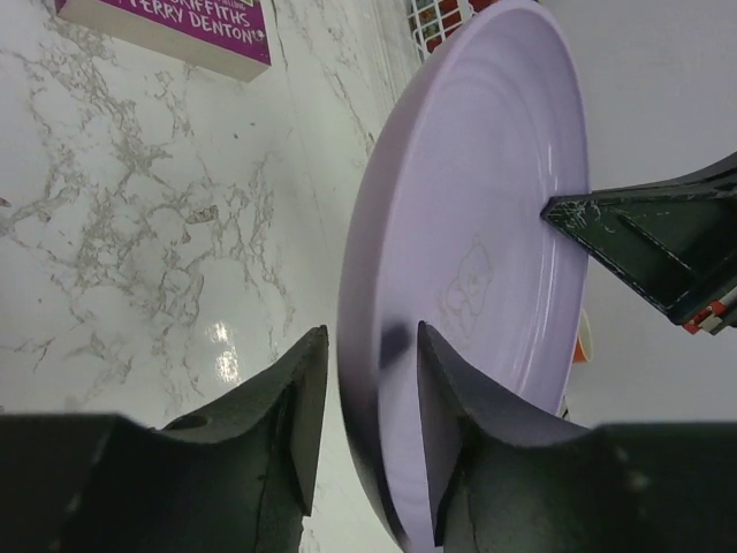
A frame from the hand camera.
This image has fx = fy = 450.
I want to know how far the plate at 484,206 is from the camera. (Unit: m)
About 0.194 m from the camera.
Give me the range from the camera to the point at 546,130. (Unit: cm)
Depth: 21.0 cm.
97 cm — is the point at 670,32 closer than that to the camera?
yes
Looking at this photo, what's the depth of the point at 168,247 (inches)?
The camera is 10.4 in from the point at 168,247.
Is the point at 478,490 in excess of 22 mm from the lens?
yes
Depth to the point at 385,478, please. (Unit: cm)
About 11.9 cm from the camera.
